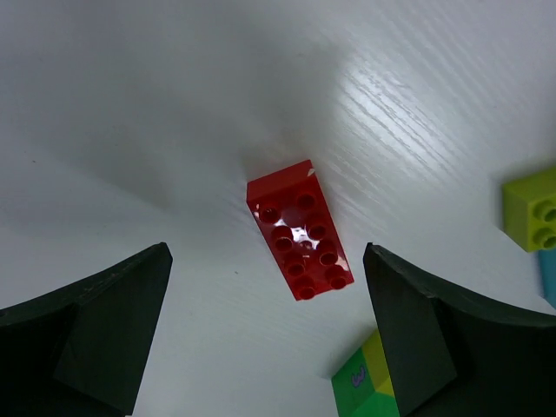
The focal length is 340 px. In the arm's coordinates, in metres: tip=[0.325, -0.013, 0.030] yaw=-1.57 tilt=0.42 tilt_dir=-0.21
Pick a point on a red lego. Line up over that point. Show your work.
Red lego: pixel (287, 201)
Where the gripper would land: (265, 247)
Gap right in the image ~ 0.010 m
Gap up in the image ~ 0.022 m
Image right, in the arm's axes = (cos(yaw), sin(yaw)) = (cos(-1.57), sin(-1.57)) = (0.001, -1.000)
Image up, in the arm's axes = (-sin(yaw), cos(yaw)) = (1.000, 0.001)
Move = gap right * image right + gap up * image up = 0.010 * (0.001, -1.000) + 0.022 * (1.000, 0.001) = (0.022, -0.010) m
Goal = tip + move = (0.325, -0.013) + (0.022, -0.010) = (0.347, -0.023) m
Length of the move = sqrt(0.022**2 + (-0.010)**2) = 0.024 m
Lined up to begin with (within 0.02 m)? 0.024 >= 0.02, so no
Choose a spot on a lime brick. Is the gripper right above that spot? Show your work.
Lime brick: pixel (530, 195)
Where the gripper would land: (265, 247)
Gap right in the image ~ 0.125 m
Gap up in the image ~ 0.018 m
Image right, in the arm's axes = (cos(yaw), sin(yaw)) = (cos(-1.57), sin(-1.57)) = (0.001, -1.000)
Image up, in the arm's axes = (-sin(yaw), cos(yaw)) = (1.000, 0.001)
Move = gap right * image right + gap up * image up = 0.125 * (0.001, -1.000) + 0.018 * (1.000, 0.001) = (0.018, -0.125) m
Goal = tip + move = (0.325, -0.013) + (0.018, -0.125) = (0.343, -0.138) m
Length of the move = sqrt(0.018**2 + (-0.125)**2) = 0.126 m
Lined up (within 0.02 m)? 0.126 >= 0.02, so no
